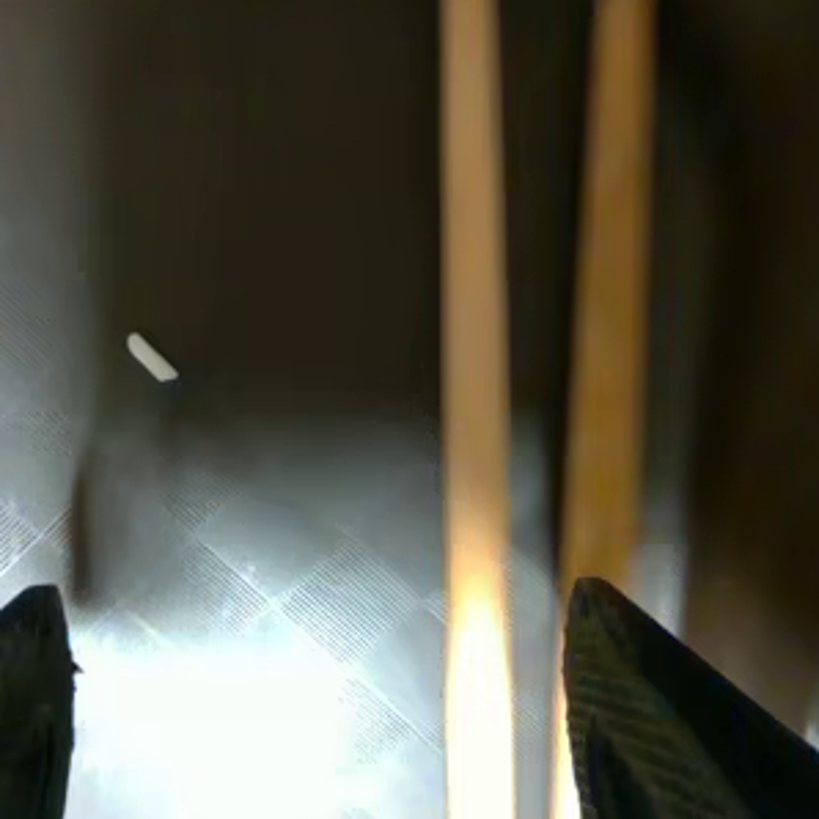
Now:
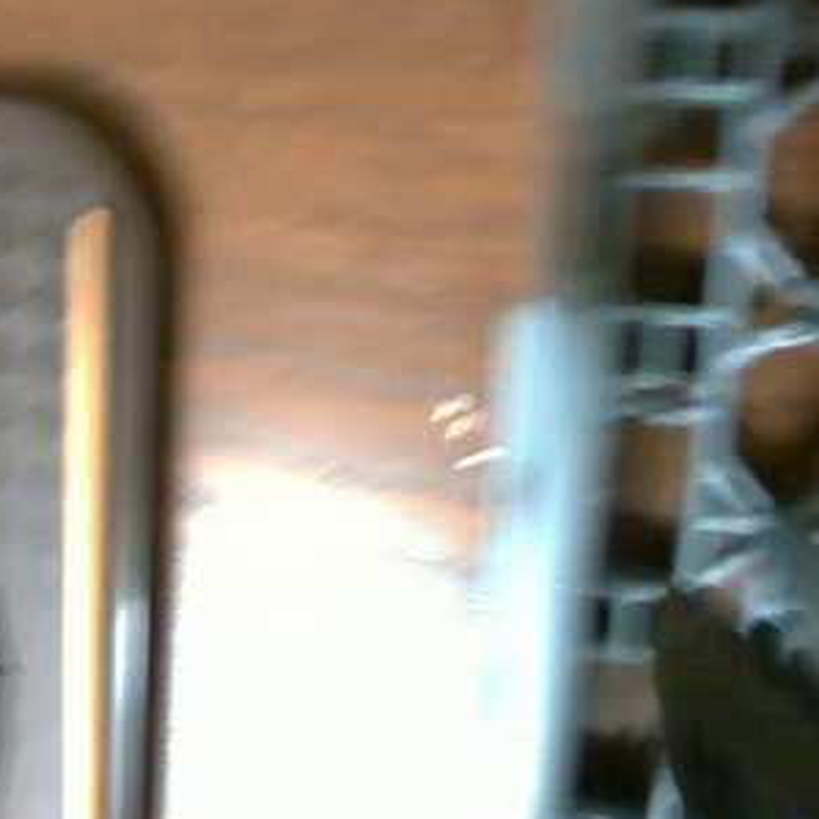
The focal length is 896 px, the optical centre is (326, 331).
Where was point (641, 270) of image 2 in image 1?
out of view
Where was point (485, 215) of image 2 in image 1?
out of view
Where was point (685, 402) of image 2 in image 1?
out of view
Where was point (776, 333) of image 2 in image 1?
out of view
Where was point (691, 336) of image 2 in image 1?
out of view
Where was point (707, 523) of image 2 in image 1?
out of view
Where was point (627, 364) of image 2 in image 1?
out of view
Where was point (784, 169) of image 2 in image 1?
out of view
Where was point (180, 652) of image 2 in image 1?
out of view
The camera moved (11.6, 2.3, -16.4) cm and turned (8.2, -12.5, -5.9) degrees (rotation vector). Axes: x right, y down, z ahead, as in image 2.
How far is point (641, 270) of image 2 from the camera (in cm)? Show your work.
Same point in image 1: out of view, so can't triangulate
Depth ≈ 20.8 cm
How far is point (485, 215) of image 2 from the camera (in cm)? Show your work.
Same point in image 1: out of view, so can't triangulate
Depth ≈ 22.8 cm
